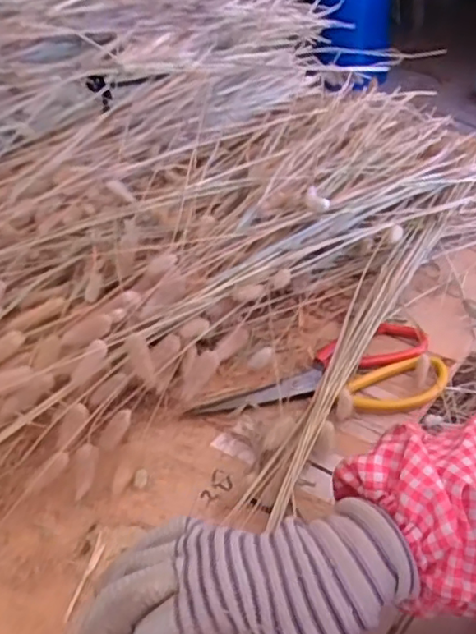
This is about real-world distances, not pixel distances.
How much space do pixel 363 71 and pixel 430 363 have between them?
543 mm

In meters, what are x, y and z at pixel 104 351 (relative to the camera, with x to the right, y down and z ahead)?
(-0.087, 0.026, 0.441)

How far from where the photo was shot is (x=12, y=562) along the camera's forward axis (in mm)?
395

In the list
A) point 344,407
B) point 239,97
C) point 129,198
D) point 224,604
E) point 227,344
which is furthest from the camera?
point 239,97

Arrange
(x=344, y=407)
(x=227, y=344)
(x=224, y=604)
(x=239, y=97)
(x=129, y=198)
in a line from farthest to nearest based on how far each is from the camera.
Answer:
(x=239, y=97) > (x=129, y=198) > (x=227, y=344) > (x=344, y=407) > (x=224, y=604)

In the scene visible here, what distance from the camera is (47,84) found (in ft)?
2.355

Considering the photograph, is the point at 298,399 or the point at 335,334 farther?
the point at 335,334

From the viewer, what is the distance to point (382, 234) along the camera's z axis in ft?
1.916

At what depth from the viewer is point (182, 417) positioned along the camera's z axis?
18.68 inches

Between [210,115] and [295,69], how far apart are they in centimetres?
15.7

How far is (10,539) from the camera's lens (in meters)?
0.408

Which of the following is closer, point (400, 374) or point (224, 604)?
point (224, 604)

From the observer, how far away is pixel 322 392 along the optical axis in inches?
17.56

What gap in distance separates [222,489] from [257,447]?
0.130ft

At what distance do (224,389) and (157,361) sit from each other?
66mm

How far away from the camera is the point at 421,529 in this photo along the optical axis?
0.893ft

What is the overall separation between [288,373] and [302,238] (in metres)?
0.126

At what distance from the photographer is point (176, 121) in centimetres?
75.1

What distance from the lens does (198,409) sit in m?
0.476

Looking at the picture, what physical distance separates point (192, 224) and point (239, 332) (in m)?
0.119

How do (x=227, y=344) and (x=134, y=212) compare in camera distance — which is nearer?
(x=227, y=344)

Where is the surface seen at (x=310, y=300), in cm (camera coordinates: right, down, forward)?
(6.8, -1.3, 55.5)

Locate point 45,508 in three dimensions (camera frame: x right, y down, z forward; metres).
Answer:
(-0.123, 0.129, 0.422)
